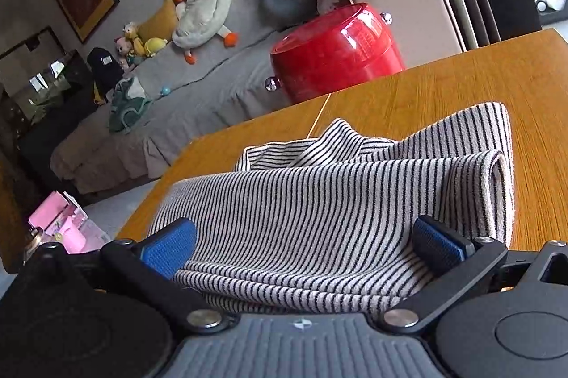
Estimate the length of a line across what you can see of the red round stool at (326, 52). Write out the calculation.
Actual span ≈ 23.6 cm
Endpoints: (273, 69), (390, 33)
Span in the image = √((390 - 273)² + (69 - 33)²) = 122 px
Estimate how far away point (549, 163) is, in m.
0.15
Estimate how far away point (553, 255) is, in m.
0.07
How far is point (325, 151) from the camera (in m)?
0.22
